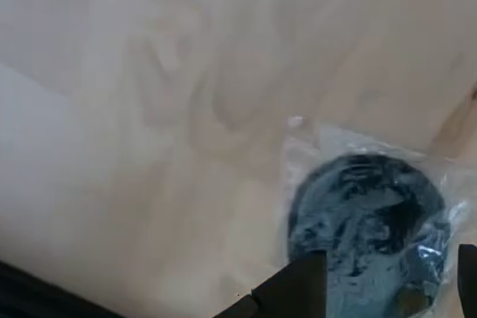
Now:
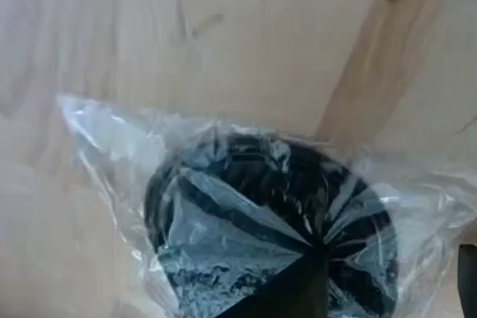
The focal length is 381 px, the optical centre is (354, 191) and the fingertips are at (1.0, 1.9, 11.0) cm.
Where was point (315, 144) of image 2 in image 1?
[422, 158]
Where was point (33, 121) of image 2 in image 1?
[248, 135]
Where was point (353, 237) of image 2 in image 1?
[424, 227]
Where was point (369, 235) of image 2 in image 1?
[433, 227]
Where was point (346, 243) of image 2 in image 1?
[420, 231]
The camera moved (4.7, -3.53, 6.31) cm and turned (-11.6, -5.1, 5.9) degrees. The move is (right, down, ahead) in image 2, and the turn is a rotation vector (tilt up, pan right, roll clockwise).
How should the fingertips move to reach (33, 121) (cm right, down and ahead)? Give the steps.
Match in image 1: (248, 135)
Lens distortion: small
With the camera's turn undone = (248, 135) rotated by (11.6, 5.1, -5.9) degrees = (270, 65)
Shift in x = 270 − 33 = 237 px
Pixels from centre = 270 − 354 = -84 px
Depth = (focal length × move right − pixels from centre × move ahead) / shift = (381 × 4.7 − (-84) × 6.31) / 237 = (1790.7 − (-530.04)) / 237 = 2320.74 / 237 = 9.8 cm
Right of the camera ≈ -8.4 cm
Down from the camera ≈ -1.8 cm
From the fingertips = (right, down, depth) − fingertips = (-8.4, -1.8, 9.8) − (1.0, 1.9, 11.0) = (-9.4, -3.7, -1.2) cm
Between the fingers? no
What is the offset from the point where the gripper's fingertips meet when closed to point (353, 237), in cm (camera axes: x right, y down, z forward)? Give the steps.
Match in image 1: (424, 227)
Lens distortion: small
With the camera's turn undone = (424, 227) rotated by (11.6, 5.1, -5.9) degrees = (459, 140)
Shift in x = 459 − 353 = 106 px
Pixels from centre = 459 − 354 = 105 px
Depth = (focal length × move right − pixels from centre × move ahead) / shift = (381 × 4.7 − 105 × 6.31) / 106 = (1790.7 − 662.55) / 106 = 1128.15 / 106 = 10.6 cm
Right of the camera = (x − centre x) × depth / focal length = (353 − 354) × 10.6 / 381 = 0.0 cm
Down from the camera = (y − centre y) × depth / focal length = (237 − 191) × 10.6 / 381 = 1.3 cm
From the fingertips = (right, down, depth) − fingertips = (0.0, 1.3, 10.6) − (1.0, 1.9, 11.0) = (-1.0, -0.6, -0.4) cm
Between the fingers? yes
